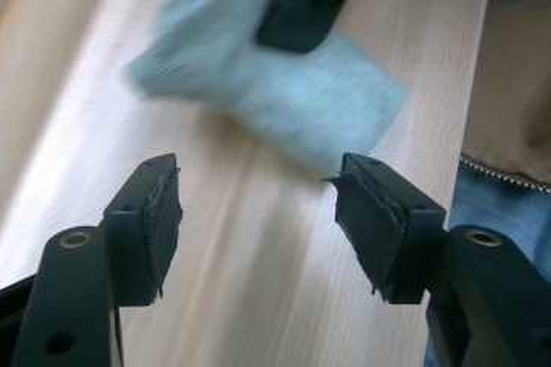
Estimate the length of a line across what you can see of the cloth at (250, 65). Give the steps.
Real size ≈ 9.1 cm
Edges: (156, 23), (386, 128)
Size in the image = sqrt((386 - 156)^2 + (128 - 23)^2) = 253 px
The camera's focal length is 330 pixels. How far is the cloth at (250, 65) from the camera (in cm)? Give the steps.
Depth = focal length * real size / size in the image = 330 * 9.1 / 253 = 11.9 cm
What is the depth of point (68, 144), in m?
0.14
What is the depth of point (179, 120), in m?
0.14
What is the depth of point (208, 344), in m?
0.13
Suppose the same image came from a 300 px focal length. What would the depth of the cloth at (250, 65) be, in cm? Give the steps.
Depth = focal length * real size / size in the image = 300 * 9.1 / 253 = 10.8 cm
